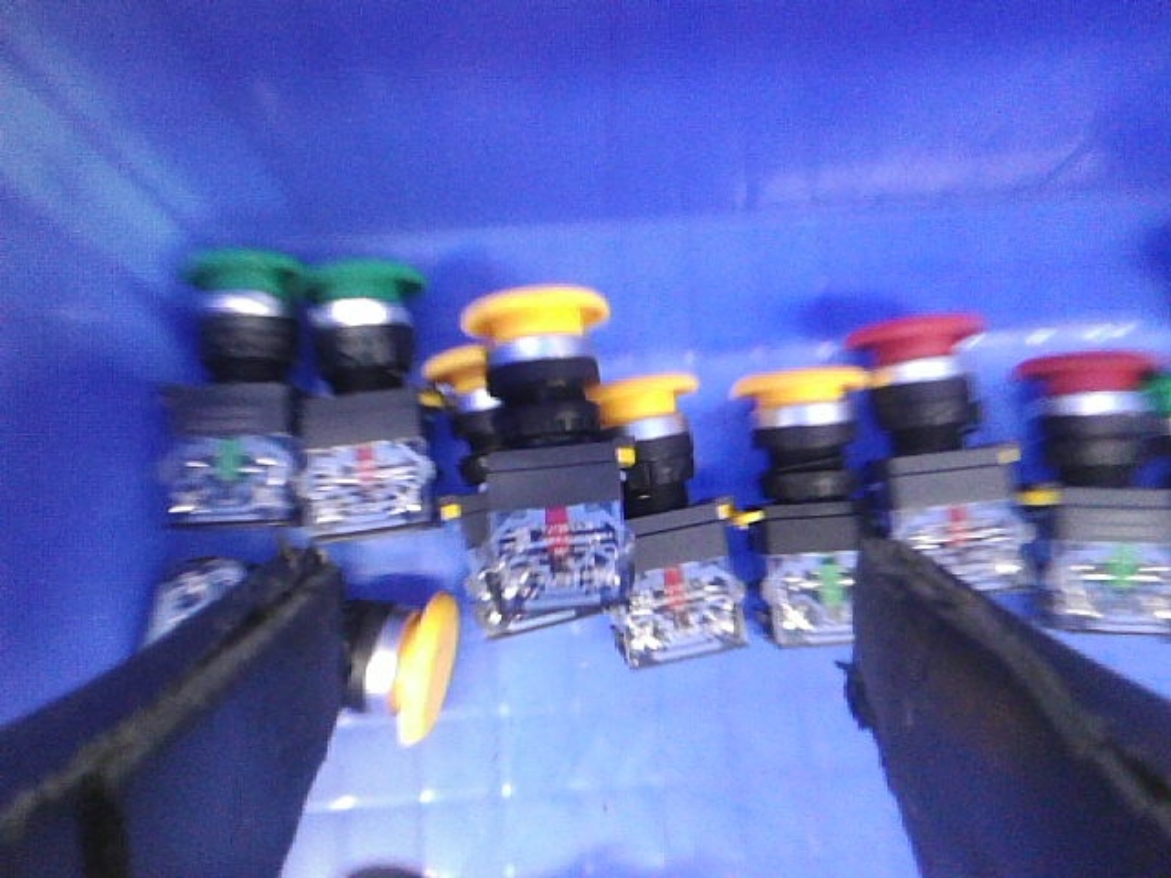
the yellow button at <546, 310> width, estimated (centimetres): 1.2
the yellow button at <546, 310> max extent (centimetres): 3.7
